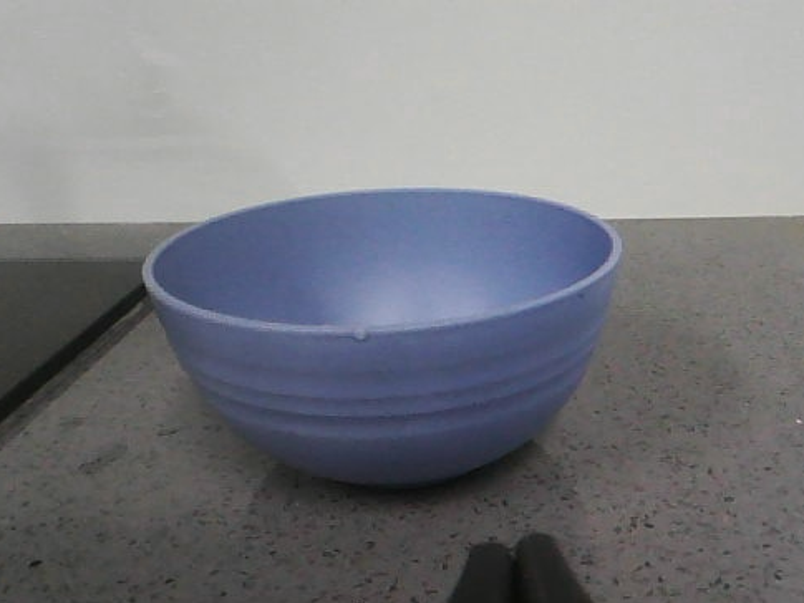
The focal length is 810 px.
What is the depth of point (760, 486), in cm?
26.7
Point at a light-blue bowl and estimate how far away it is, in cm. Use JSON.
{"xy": [387, 338], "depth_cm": 20.0}
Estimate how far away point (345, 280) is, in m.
0.34
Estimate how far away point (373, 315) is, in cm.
34.4
